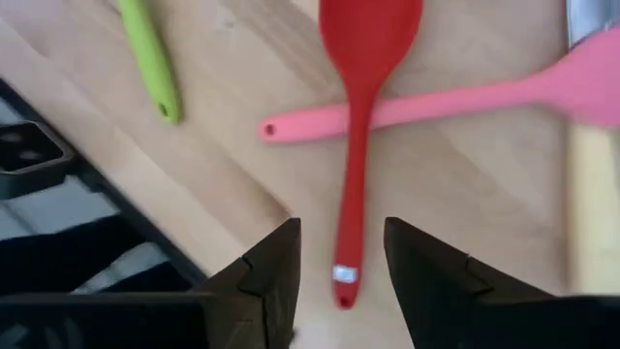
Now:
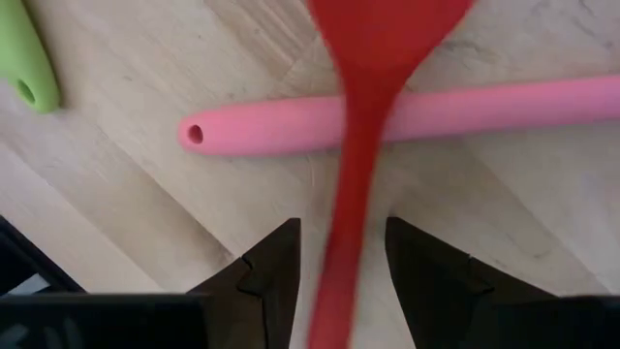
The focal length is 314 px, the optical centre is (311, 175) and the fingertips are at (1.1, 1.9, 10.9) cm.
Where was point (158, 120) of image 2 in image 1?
[242, 123]
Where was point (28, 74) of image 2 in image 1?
[166, 98]
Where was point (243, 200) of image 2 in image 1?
[299, 171]
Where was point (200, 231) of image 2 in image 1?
[266, 198]
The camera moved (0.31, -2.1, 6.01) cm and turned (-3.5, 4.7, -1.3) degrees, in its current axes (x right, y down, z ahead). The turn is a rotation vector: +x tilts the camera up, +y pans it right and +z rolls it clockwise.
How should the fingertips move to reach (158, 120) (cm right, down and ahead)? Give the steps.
In image 1: (242, 123)
Lens distortion: small
Without the rotation = (242, 123) rotated by (3.5, -4.7, 1.3) degrees = (215, 100)
Parallax in x = 215 - 158 = 57 px
Pixels from centre = 215 - 311 = -96 px
Depth = (focal length * move right - pixels from centre * move ahead) / parallax = (314 * 0.31 - (-96) * 6.01) / 57 = (97.34 - (-576.96)) / 57 = 674.3 / 57 = 11.8 cm
Right of the camera = (x - centre x) * depth / focal length = (158 - 311) * 11.8 / 314 = -5.7 cm
Down from the camera = (y - centre y) * depth / focal length = (120 - 175) * 11.8 / 314 = -2.1 cm
From the fingertips = (right, down, depth) - fingertips = (-5.7, -2.1, 11.8) - (1.1, 1.9, 10.9) = (-6.8, -4.0, 0.9) cm
Between the fingers? no
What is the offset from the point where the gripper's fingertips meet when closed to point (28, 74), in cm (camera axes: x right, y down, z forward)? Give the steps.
In image 1: (166, 98)
Lens distortion: small
Without the rotation = (166, 98) rotated by (3.5, -4.7, 1.3) degrees = (133, 70)
Parallax in x = 133 - 28 = 105 px
Pixels from centre = 133 - 311 = -178 px
Depth = (focal length * move right - pixels from centre * move ahead) / parallax = (314 * 0.31 - (-178) * 6.01) / 105 = (97.34 - (-1069.78)) / 105 = 1167.12 / 105 = 11.1 cm
Right of the camera = (x - centre x) * depth / focal length = (28 - 311) * 11.1 / 314 = -10.0 cm
Down from the camera = (y - centre y) * depth / focal length = (74 - 175) * 11.1 / 314 = -3.6 cm
From the fingertips = (right, down, depth) - fingertips = (-10.0, -3.6, 11.1) - (1.1, 1.9, 10.9) = (-11.1, -5.5, 0.2) cm
Between the fingers? no
